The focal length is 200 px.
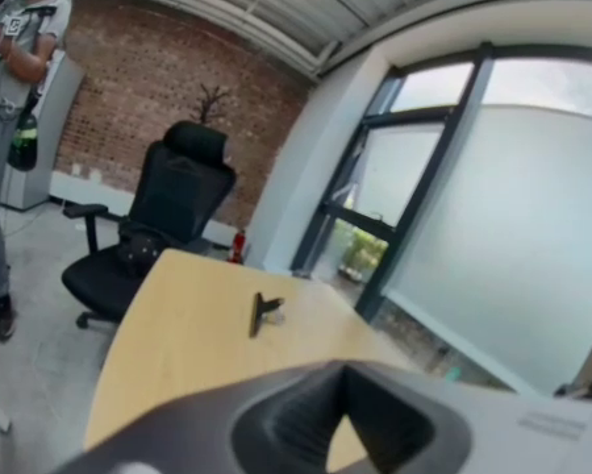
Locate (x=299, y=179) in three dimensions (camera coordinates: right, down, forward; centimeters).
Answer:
(1.8, -47.3, 164.6)

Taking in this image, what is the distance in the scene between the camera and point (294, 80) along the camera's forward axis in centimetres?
234.0

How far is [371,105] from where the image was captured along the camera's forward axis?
157.4 centimetres

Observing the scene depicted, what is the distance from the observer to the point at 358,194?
1.551 m

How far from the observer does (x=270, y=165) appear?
2.619 meters

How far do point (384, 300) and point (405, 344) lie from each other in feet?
0.869

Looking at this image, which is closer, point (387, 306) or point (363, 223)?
point (387, 306)

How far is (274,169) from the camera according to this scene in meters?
2.551

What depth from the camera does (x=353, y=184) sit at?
1661 millimetres

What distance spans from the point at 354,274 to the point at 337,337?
104.5 centimetres

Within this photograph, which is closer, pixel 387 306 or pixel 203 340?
pixel 203 340

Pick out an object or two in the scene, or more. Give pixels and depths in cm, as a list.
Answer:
- clip (266, 311): 43.8 cm

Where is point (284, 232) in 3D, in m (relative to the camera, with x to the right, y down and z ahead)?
(-0.097, -0.040, 1.738)

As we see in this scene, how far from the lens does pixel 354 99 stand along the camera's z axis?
155.3 cm

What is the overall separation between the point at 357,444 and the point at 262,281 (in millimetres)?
509

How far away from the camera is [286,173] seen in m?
2.040

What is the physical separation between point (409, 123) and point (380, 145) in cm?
34.1

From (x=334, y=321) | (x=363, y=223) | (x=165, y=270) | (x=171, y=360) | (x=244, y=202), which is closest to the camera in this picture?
(x=171, y=360)
